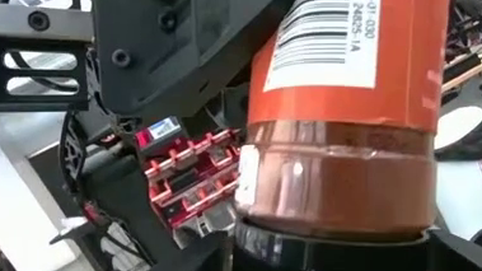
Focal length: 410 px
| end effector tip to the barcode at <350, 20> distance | 56 mm. |
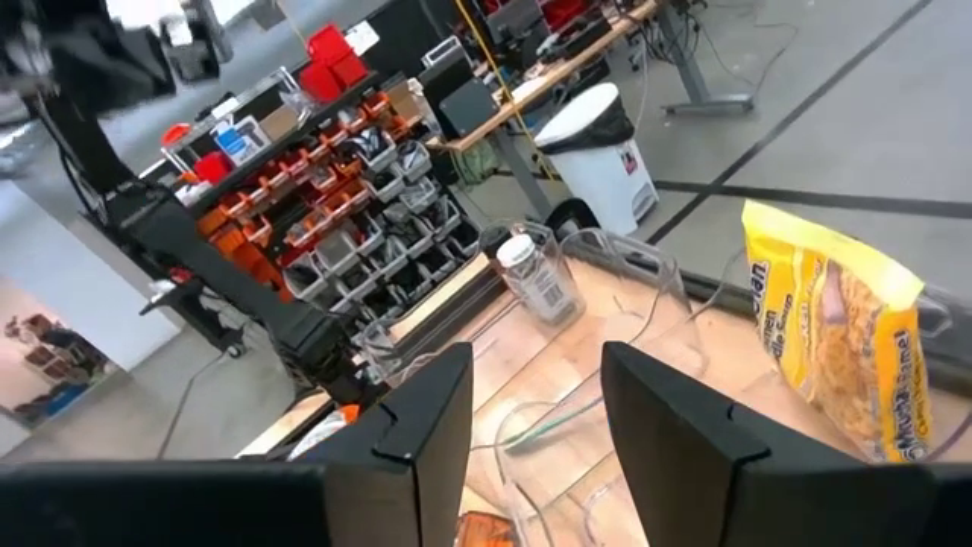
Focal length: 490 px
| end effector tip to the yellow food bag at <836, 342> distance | 240 mm. |
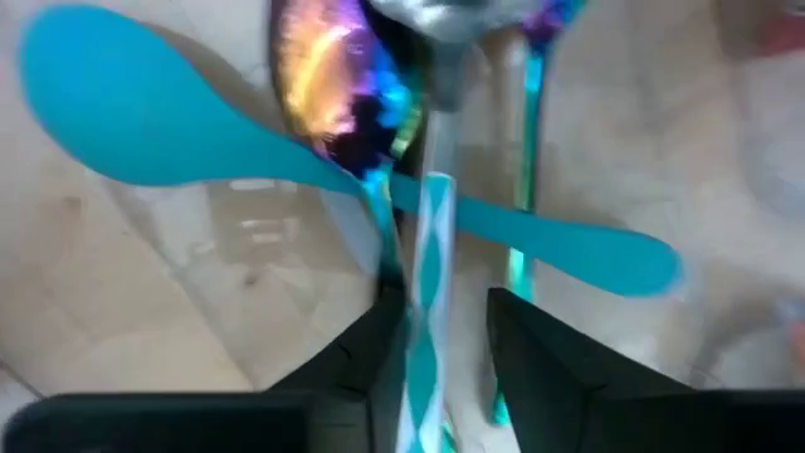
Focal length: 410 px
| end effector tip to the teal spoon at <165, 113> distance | 79 mm. |
